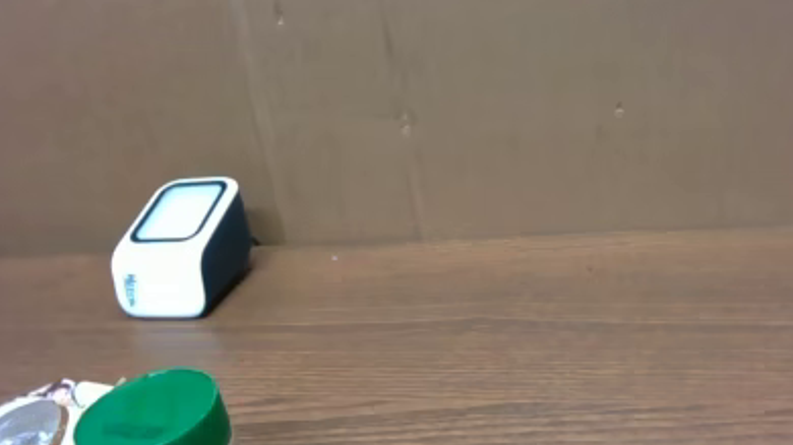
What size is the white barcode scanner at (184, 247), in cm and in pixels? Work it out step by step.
True size ≈ 11.5 cm
Edge pixels: (116, 247), (249, 247)
Apparent size = 249 - 116 = 133 px
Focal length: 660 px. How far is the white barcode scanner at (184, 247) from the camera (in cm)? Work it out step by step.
Distance from the camera = focal length * true size / apparent size = 660 * 11.5 / 133 = 57.1 cm
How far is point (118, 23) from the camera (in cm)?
64.2
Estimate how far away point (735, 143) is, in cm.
56.5
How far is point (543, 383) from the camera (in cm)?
42.4
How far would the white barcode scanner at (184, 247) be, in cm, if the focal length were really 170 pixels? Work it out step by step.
Distance from the camera = focal length * true size / apparent size = 170 * 11.5 / 133 = 14.7 cm
